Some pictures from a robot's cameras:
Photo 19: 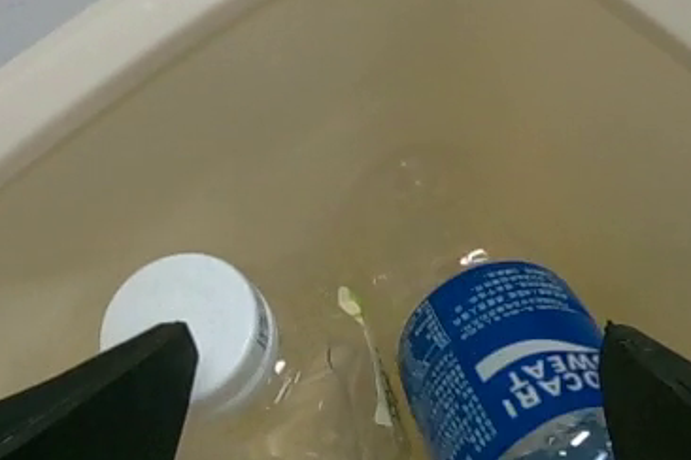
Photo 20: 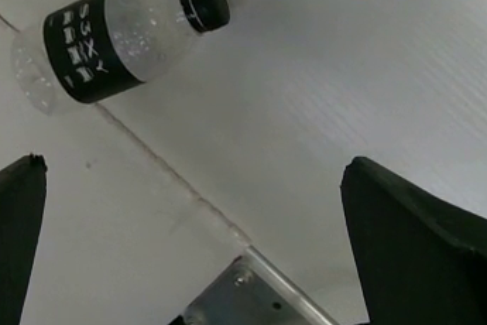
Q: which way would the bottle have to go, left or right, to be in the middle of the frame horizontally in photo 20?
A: Right.
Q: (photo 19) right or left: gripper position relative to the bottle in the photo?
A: Left.
